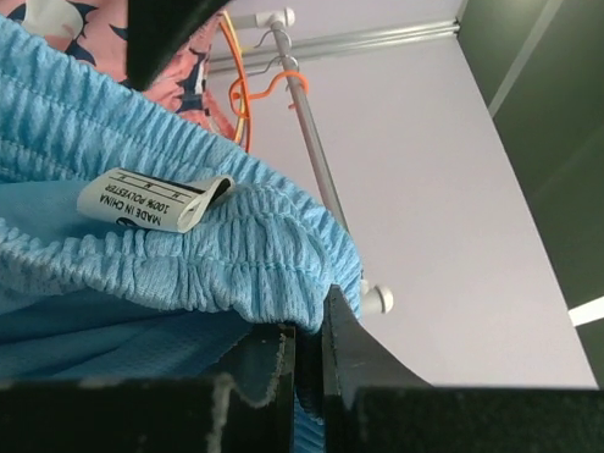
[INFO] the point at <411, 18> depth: 37.3 in.
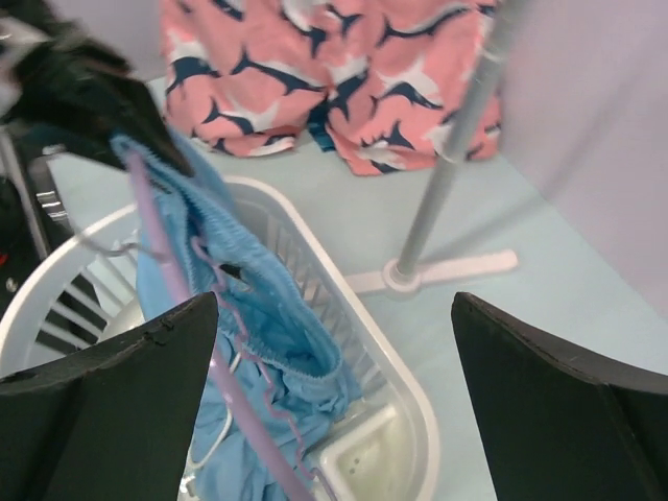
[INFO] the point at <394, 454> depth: 15.4 in.
